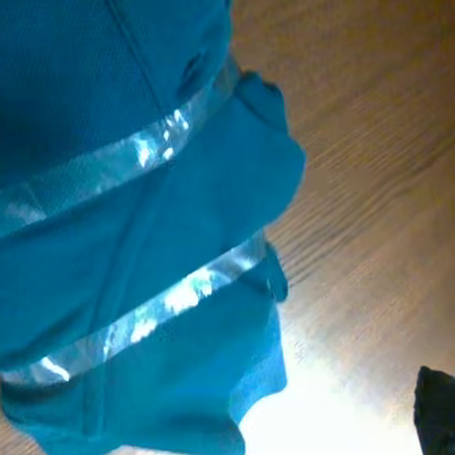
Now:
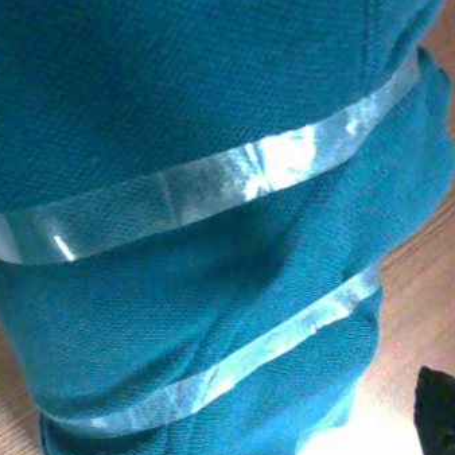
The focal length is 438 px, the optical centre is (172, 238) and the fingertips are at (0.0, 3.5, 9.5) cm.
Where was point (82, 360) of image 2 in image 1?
[5, 321]
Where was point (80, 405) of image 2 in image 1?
[10, 357]
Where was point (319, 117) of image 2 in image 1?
[132, 132]
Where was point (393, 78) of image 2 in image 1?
[193, 100]
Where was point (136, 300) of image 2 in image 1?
[35, 274]
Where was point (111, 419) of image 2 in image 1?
[36, 368]
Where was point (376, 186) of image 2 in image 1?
[216, 178]
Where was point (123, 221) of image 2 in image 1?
[8, 216]
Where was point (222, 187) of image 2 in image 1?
[74, 186]
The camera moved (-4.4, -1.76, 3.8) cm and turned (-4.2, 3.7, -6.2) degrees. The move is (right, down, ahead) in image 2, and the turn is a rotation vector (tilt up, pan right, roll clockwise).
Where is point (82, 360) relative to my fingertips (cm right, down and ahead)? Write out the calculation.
Match in image 1: (5, 321)
Lens distortion: small
With the camera's turn undone = (5, 321) rotated by (4.2, -3.7, 6.2) degrees = (-33, 270)
Shift in x = -33 - 82 = -115 px
Pixels from centre = -33 - 172 = -205 px
Depth = (focal length · move right - pixels from centre · move ahead) / shift = (438 · (-4.4) - (-205) · 3.8) / (-115) = (-1927.2 - (-779)) / (-115) = -1148.2 / (-115) = 10.0 cm
Right of the camera = (x - centre x) · depth / focal length = (82 - 172) · 10.0 / 438 = -2.1 cm
Down from the camera = (y - centre y) · depth / focal length = (360 - 238) · 10.0 / 438 = 2.8 cm
From the fingertips = (right, down, depth) - fingertips = (-2.1, 2.8, 10.0) - (0.0, 3.5, 9.5) = (-2.1, -0.7, 0.5) cm
Between the fingers? maybe
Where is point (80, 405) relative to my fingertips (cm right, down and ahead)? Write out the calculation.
Match in image 1: (10, 357)
Lens distortion: small
With the camera's turn undone = (10, 357) rotated by (4.2, -3.7, 6.2) degrees = (-31, 306)
Shift in x = -31 - 80 = -111 px
Pixels from centre = -31 - 172 = -203 px
Depth = (focal length · move right - pixels from centre · move ahead) / shift = (438 · (-4.4) - (-203) · 3.8) / (-111) = (-1927.2 - (-771.4)) / (-111) = -1155.8 / (-111) = 10.4 cm
Right of the camera = (x - centre x) · depth / focal length = (80 - 172) · 10.4 / 438 = -2.2 cm
Down from the camera = (y - centre y) · depth / focal length = (405 - 238) · 10.4 / 438 = 4.0 cm
From the fingertips = (right, down, depth) - fingertips = (-2.2, 4.0, 10.4) - (0.0, 3.5, 9.5) = (-2.2, 0.5, 0.9) cm
Between the fingers? maybe
